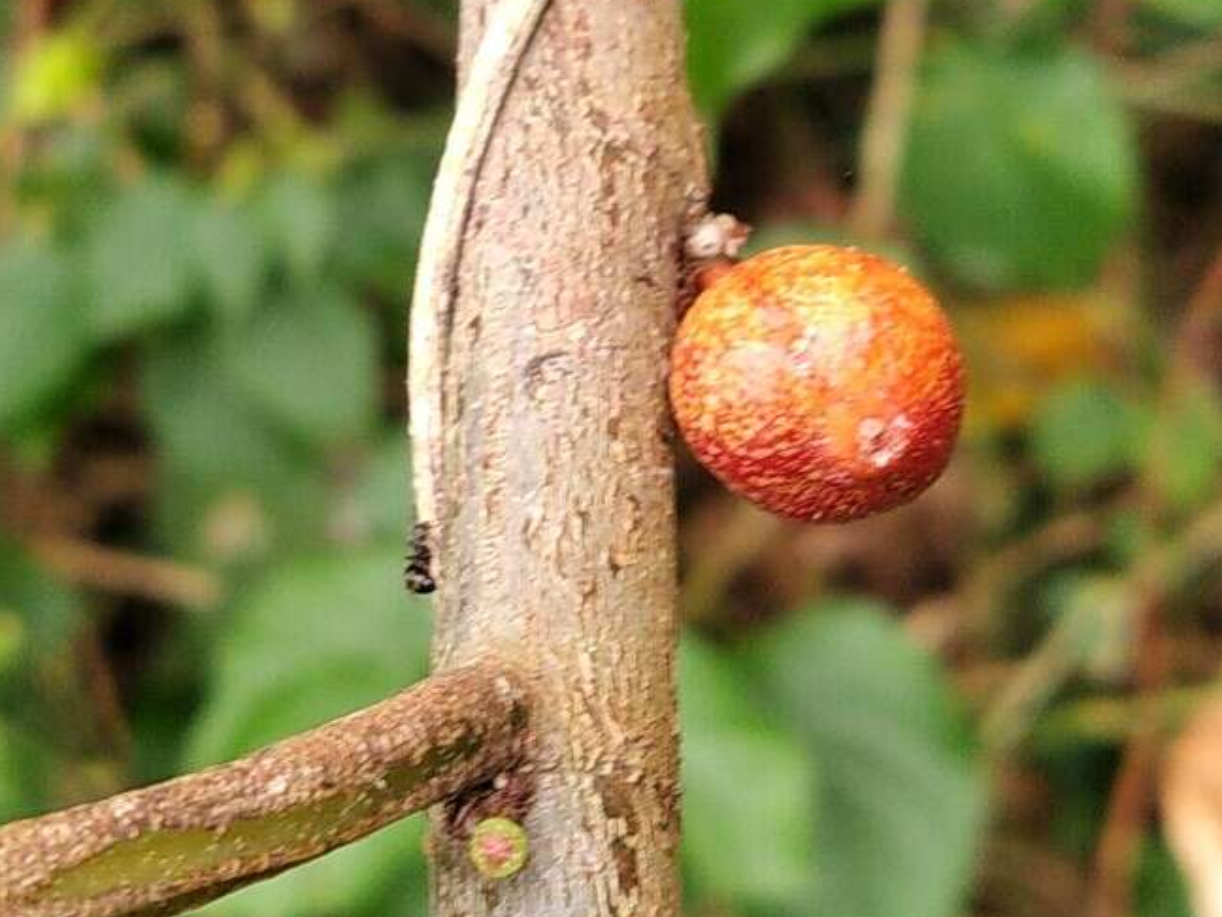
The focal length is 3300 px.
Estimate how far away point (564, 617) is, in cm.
15.0
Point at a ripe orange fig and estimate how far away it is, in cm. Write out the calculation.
Location: (819, 383)
Endpoints: (672, 344), (962, 417)
Span in the image = √((962 - 672)² + (417 - 344)²) = 299 px
Physical span ≈ 1.4 cm
Distance = focal length × physical span / span in the image = 3300 × 1.4 / 299 = 15.5 cm
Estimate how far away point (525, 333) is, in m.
0.15
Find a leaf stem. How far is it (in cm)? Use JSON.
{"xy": [174, 834], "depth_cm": 13.5}
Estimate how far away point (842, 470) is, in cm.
15.2
